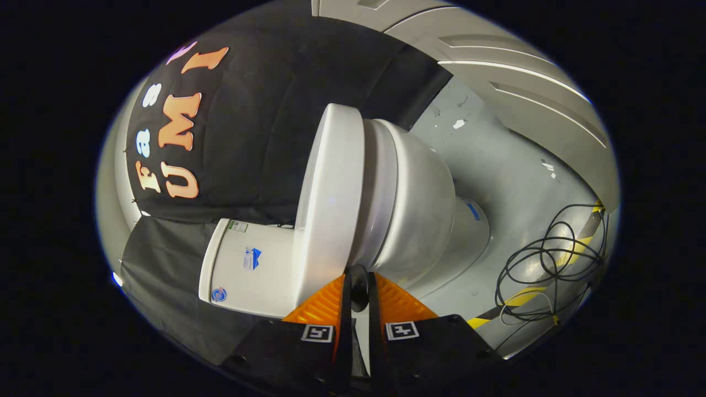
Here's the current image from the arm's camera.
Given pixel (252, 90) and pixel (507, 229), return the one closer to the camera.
pixel (507, 229)
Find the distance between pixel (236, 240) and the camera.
46.8cm
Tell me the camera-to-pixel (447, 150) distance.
56.0cm
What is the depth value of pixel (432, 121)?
65.5cm
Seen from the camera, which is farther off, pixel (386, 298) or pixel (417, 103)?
pixel (417, 103)
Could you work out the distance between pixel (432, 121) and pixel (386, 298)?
80.2cm
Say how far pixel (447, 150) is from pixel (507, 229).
38.3cm
